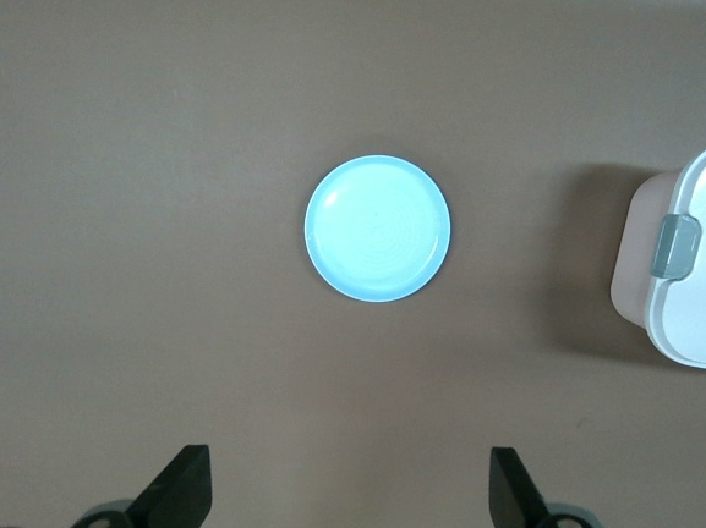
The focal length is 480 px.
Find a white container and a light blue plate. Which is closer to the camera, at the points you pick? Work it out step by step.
White container: at (689, 280), depth ≈ 48.1 cm
Light blue plate: at (377, 219), depth ≈ 61.2 cm
Comparison: 48.1 < 61.2
Closer: white container
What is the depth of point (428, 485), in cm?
67.9
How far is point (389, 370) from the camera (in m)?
0.652
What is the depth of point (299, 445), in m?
0.667
